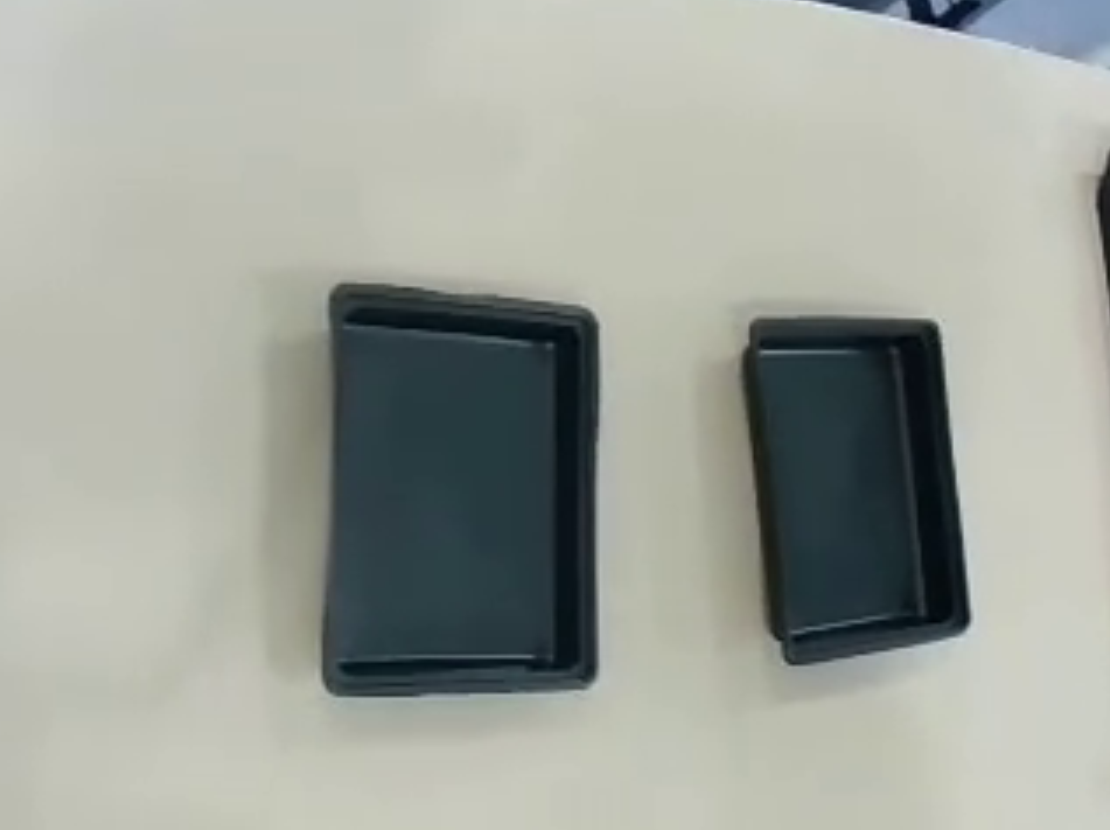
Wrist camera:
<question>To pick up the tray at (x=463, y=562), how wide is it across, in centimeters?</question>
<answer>12.8</answer>
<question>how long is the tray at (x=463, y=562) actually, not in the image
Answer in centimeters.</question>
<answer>18.8</answer>
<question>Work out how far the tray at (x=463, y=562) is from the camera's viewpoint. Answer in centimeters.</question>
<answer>62.2</answer>
